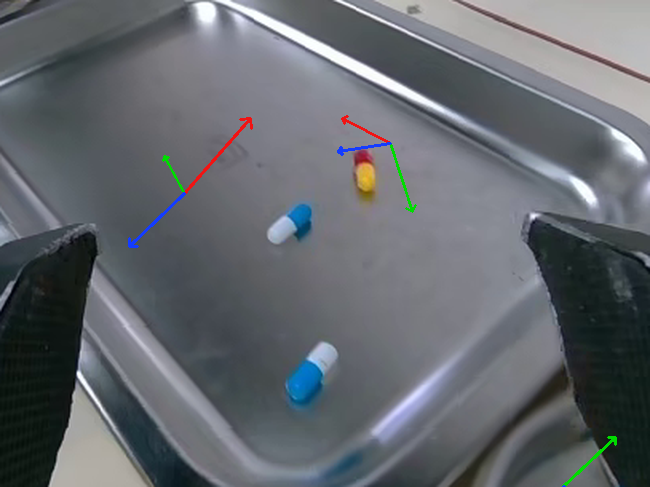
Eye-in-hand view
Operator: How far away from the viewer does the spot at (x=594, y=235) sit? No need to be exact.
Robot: The camera is 4 inches from the spot at (x=594, y=235).
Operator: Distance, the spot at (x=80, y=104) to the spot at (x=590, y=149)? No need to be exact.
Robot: Looks like 9 inches.
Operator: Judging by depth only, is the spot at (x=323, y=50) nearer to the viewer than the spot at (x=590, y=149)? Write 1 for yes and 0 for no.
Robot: 0
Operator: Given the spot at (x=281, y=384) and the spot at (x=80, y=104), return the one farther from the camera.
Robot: The spot at (x=80, y=104) is the more distant one.
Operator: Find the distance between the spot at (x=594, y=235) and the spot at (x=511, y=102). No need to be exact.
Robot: Around 7 inches, point to point.
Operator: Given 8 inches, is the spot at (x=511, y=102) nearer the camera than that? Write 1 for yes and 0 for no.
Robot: 0
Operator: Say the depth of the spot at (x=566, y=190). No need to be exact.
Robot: 10 inches, roughly.
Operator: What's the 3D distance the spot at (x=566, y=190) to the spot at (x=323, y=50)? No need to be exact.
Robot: Around 6 inches.
